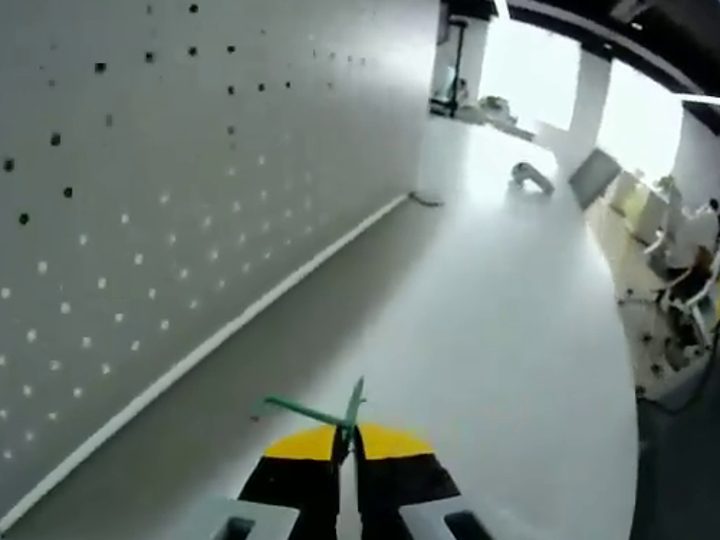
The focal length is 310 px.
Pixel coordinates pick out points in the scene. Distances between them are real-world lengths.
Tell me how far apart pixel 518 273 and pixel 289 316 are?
0.914ft

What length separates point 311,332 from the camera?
243 millimetres

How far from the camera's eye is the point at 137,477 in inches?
4.72

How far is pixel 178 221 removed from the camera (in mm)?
154

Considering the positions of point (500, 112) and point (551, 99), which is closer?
point (500, 112)

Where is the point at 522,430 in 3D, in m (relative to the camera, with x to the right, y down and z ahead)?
(0.124, 0.118, 0.183)

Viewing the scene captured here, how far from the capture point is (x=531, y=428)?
0.184 m

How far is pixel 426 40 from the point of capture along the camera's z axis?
336 millimetres

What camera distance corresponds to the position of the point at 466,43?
400.2 centimetres

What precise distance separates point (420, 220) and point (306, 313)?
0.791ft

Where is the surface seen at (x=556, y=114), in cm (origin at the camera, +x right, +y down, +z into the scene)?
(335.1, -263.6, 386.6)

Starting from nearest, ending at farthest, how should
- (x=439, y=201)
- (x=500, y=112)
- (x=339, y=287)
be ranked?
(x=339, y=287) < (x=439, y=201) < (x=500, y=112)

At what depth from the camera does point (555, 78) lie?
3.560m

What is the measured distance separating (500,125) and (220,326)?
3479 mm

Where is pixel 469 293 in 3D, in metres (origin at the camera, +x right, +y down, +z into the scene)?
(0.115, 0.024, 0.306)

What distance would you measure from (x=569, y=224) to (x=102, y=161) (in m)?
0.707

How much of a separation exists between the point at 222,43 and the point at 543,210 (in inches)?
25.34

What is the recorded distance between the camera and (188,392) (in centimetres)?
18.1

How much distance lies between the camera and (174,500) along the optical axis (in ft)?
0.384

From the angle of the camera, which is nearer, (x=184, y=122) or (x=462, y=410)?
(x=184, y=122)

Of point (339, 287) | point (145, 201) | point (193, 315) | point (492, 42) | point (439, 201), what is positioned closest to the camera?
point (145, 201)

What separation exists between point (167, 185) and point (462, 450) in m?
0.243

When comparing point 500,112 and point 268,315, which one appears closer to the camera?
point 268,315
